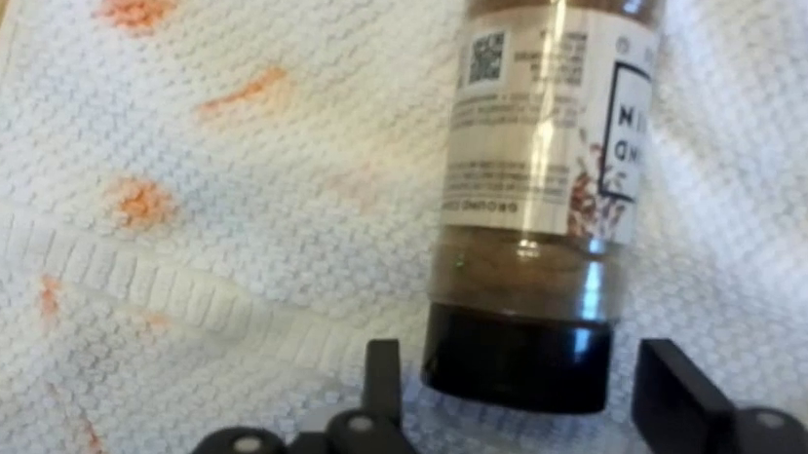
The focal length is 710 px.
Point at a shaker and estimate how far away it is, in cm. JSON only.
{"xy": [542, 135], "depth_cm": 15.4}
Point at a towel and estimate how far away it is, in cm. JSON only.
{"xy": [310, 172], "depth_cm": 19.0}
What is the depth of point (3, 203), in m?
0.196
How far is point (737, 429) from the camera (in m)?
0.122
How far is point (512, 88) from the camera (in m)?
0.156
